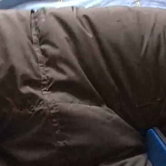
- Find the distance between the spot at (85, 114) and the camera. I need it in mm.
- About 101 mm from the camera.
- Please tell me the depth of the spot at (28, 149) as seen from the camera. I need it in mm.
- The spot at (28, 149) sits about 101 mm away.
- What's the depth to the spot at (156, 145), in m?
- That's 0.102 m.
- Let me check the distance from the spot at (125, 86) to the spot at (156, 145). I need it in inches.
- Roughly 1.6 in in a straight line.
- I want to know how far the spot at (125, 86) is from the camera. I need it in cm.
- It's 11.2 cm away.
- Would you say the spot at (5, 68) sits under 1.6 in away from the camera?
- No.
